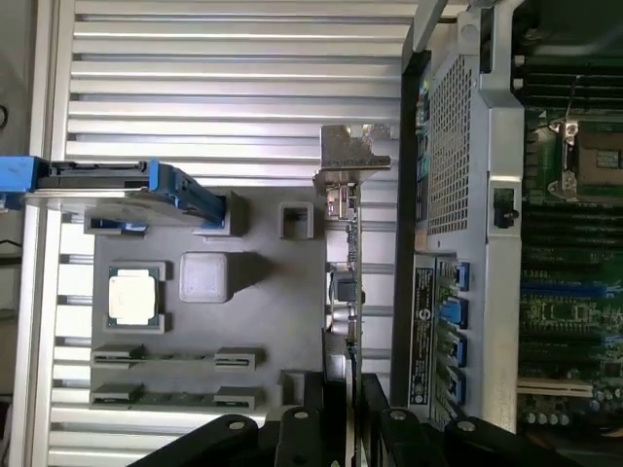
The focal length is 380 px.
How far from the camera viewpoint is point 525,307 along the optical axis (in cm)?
32.8

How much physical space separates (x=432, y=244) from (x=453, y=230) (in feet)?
0.139

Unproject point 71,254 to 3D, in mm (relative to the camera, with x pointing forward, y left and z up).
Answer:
(362, 228, -16)

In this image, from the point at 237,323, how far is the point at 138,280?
9.4 centimetres

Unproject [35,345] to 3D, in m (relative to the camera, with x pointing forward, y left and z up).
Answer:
(0.359, 0.261, -0.102)

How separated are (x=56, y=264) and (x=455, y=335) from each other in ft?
1.167

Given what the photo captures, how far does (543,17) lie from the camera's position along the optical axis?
294 mm

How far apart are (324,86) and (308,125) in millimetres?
41

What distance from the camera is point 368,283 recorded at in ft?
1.143

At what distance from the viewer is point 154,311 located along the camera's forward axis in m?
0.334

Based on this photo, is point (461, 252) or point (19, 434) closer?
point (461, 252)

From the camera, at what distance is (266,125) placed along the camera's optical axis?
36.0 cm

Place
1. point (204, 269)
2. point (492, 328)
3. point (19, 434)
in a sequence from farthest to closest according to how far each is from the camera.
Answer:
point (19, 434)
point (204, 269)
point (492, 328)

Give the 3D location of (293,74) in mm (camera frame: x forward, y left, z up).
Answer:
(361, 16, 155)

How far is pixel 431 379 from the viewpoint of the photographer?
1.056ft

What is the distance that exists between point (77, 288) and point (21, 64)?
1157 millimetres

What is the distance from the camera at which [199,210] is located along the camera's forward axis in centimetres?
26.1

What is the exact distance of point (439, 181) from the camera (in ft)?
0.855

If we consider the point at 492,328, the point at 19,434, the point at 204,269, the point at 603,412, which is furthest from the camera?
the point at 19,434

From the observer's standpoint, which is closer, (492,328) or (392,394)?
(492,328)

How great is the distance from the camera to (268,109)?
36.0 centimetres

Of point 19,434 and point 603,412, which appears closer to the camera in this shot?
point 603,412

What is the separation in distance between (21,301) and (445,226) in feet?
1.258
